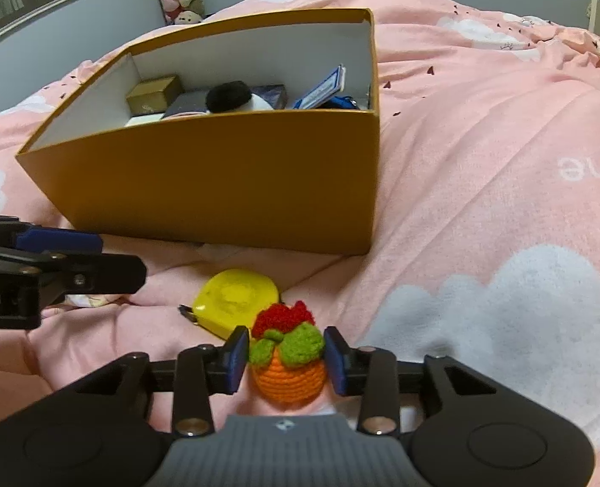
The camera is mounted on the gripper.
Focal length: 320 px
Judging by eye, the yellow tape measure at (x=237, y=298) is 7.7 inches from the camera.
Measured in 3D, the distance from the surface at (x=193, y=288) to the crochet toy at (x=288, y=362) is 4.3 inches.
Comparing the bed at (x=483, y=152) and the crochet toy at (x=288, y=362), the more distant object is the bed.
Measured from the camera, the farther of the surface at (x=104, y=200) and the surface at (x=481, y=120) is the surface at (x=104, y=200).
Seen from the camera, of the surface at (x=495, y=173) and the surface at (x=378, y=360) the further one is the surface at (x=495, y=173).
The z-distance from the camera to the surface at (x=193, y=288) is 8.4 inches.
The surface at (x=183, y=37) lies at roughly 11.5 inches from the camera.
